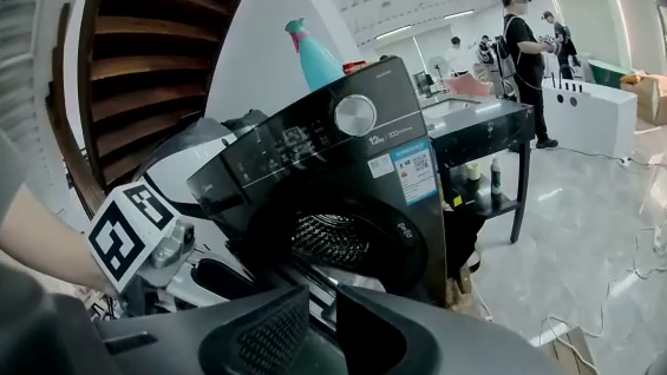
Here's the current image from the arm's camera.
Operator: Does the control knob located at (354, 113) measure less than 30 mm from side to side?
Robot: No.
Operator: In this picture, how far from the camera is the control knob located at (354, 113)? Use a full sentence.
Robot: The camera sees the control knob located at (354, 113) at a depth of 251 mm.
